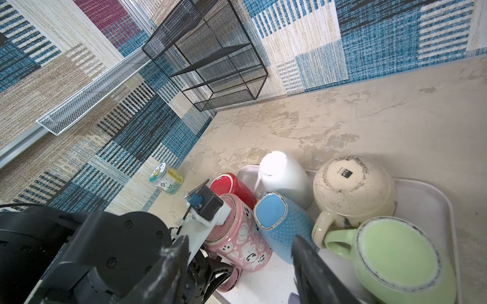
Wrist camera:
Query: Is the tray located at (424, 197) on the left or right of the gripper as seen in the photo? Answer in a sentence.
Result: The lateral correction needed for the tray located at (424, 197) is to the right.
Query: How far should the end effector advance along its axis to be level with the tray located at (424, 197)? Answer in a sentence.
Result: To be level with the tray located at (424, 197), the gripper must still advance 128 mm.
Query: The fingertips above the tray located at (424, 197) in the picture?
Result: No.
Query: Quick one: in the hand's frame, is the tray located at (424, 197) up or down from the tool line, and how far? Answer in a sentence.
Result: In the end effector's frame, the vertical correction needed to align with the tray located at (424, 197) is 76 mm down.
